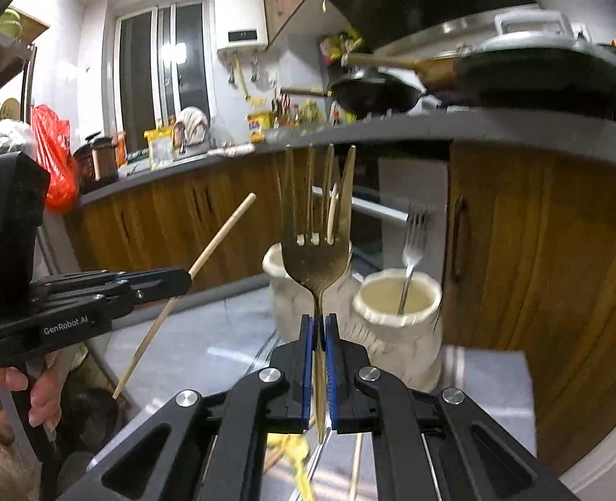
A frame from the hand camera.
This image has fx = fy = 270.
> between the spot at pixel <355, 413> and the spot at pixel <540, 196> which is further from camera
spot at pixel <540, 196>
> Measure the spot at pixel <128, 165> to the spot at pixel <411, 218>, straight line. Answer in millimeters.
1785
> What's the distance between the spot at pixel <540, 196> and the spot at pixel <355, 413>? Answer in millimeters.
347
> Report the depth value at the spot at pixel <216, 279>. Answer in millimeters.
1396
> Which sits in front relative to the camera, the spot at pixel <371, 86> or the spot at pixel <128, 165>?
spot at pixel <371, 86>
